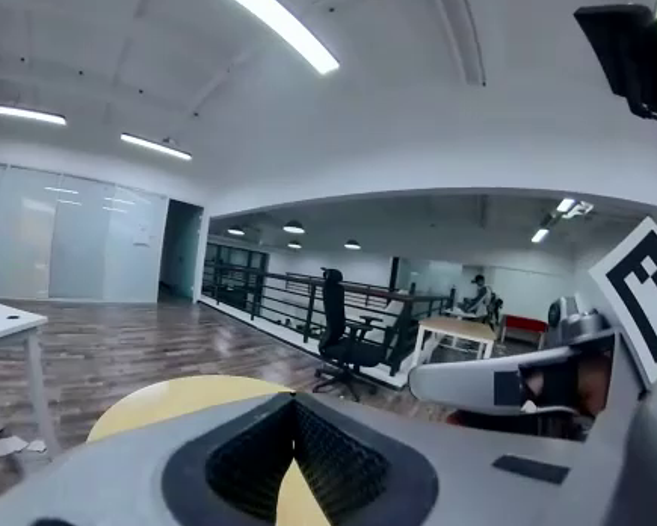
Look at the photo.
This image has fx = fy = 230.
- Tell me which of the point at <243, 363> and the point at <310, 170> is more distant from the lens.
= point at <310, 170>
- Looking at this photo, what's the depth of the point at <479, 372> in meters? Round it. Leave out the unit.
= 0.1
- Find the distance between the point at <118, 283> and the camera. (in meters) Round it. Leave out the unit.
= 3.3
- Can you tell how far the point at <485, 275> is from the camera in meters? Round it. Leave out the unit.
= 4.2
- Depth estimate for the point at <181, 153>, please. (in meters) Round it. Leave out the unit.
= 3.3
- Find the distance between the point at <181, 151> and the camera. (in meters) Round it. Leave out the unit.
= 3.3
